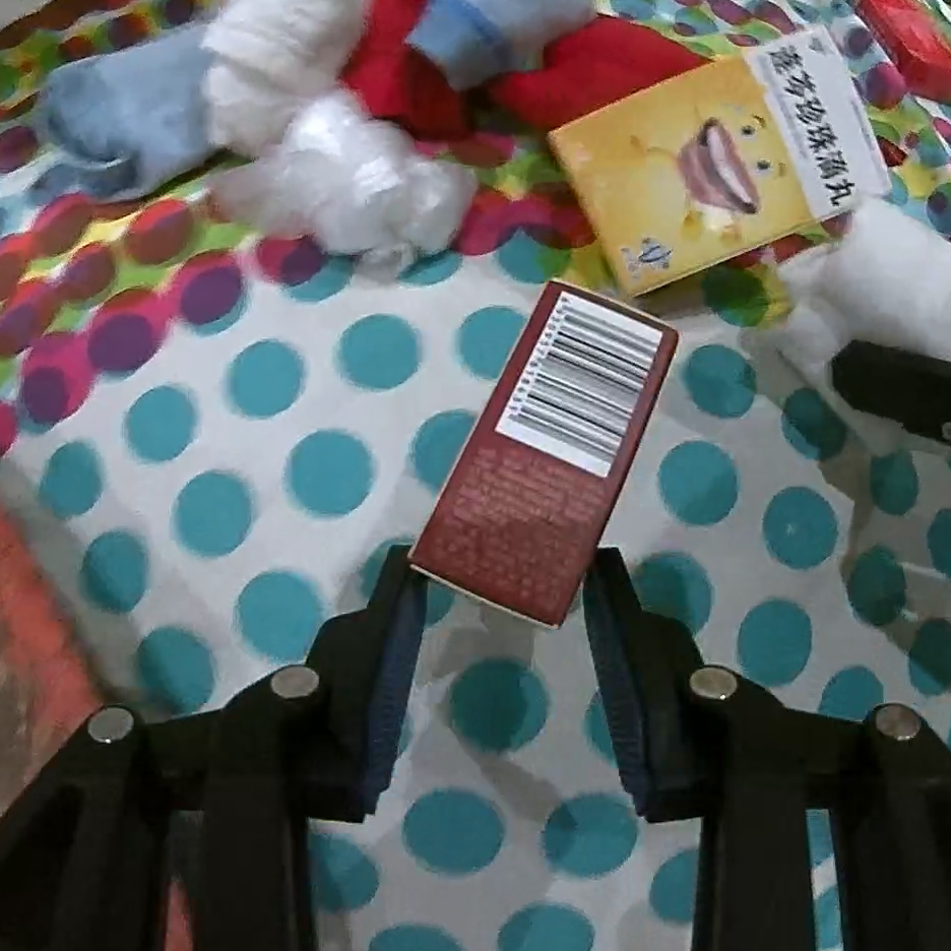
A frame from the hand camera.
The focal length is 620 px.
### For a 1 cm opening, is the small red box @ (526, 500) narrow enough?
no

